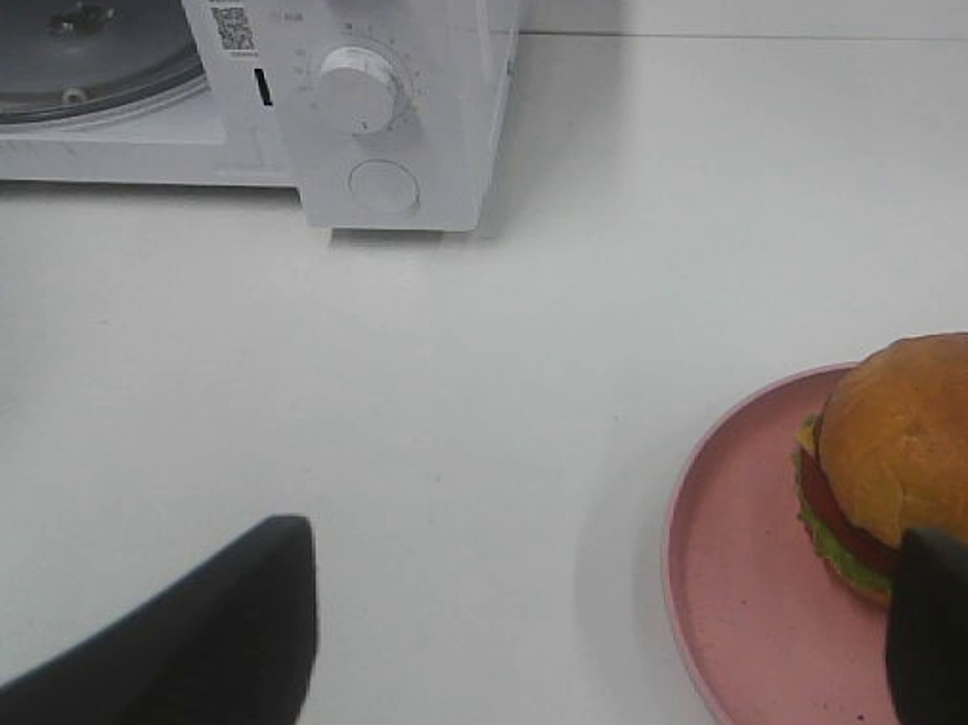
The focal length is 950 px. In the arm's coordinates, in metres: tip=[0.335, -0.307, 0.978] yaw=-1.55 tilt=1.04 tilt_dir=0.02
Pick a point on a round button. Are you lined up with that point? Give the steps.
Round button: at (385, 184)
Going straight down, the gripper lands: below the picture
Offset right in the picture ≈ -0.109 m
Offset up in the picture ≈ 0.326 m
Picture right, in the arm's axes = (cos(yaw), sin(yaw)) = (cos(-1.55), sin(-1.55)) = (0.021, -1.000)
Picture up, in the arm's axes = (-sin(yaw), cos(yaw)) = (1.000, 0.021)
Move = offset right * picture right + offset up * picture up = -0.109 * (0.021, -1.000) + 0.326 * (1.000, 0.021) = (0.324, 0.116) m
New position = tip + move = (0.335, -0.307) + (0.324, 0.116) = (0.659, -0.191) m
Distance to move = sqrt(0.324^2 + 0.116^2) = 0.344 m
Lined up (within 0.02 m)? 0.344 >= 0.02, so no
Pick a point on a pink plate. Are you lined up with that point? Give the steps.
Pink plate: at (779, 643)
Going straight down, the gripper lands: below the picture
Offset right in the picture ≈ 0.069 m
Offset up in the picture ≈ 0.083 m
Picture right, in the arm's axes = (cos(yaw), sin(yaw)) = (cos(-1.55), sin(-1.55)) = (0.021, -1.000)
Picture up, in the arm's axes = (-sin(yaw), cos(yaw)) = (1.000, 0.021)
Move = offset right * picture right + offset up * picture up = 0.069 * (0.021, -1.000) + 0.083 * (1.000, 0.021) = (0.084, -0.067) m
New position = tip + move = (0.335, -0.307) + (0.084, -0.067) = (0.419, -0.374) m
Distance to move = sqrt(0.084^2 + (-0.067)^2) = 0.107 m
Lined up (within 0.02 m)? 0.107 >= 0.02, so no
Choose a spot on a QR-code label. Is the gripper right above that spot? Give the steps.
QR-code label: at (232, 20)
Going straight down, the gripper lands: below the picture
Offset right in the picture ≈ -0.165 m
Offset up in the picture ≈ 0.337 m
Picture right, in the arm's axes = (cos(yaw), sin(yaw)) = (cos(-1.55), sin(-1.55)) = (0.021, -1.000)
Picture up, in the arm's axes = (-sin(yaw), cos(yaw)) = (1.000, 0.021)
Move = offset right * picture right + offset up * picture up = -0.165 * (0.021, -1.000) + 0.337 * (1.000, 0.021) = (0.334, 0.172) m
New position = tip + move = (0.335, -0.307) + (0.334, 0.172) = (0.669, -0.135) m
Distance to move = sqrt(0.334^2 + 0.172^2) = 0.376 m
Lined up (within 0.02 m)? 0.376 >= 0.02, so no
